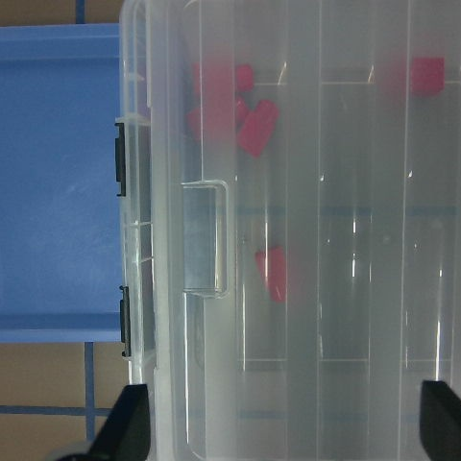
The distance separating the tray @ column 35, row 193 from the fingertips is 17 in.
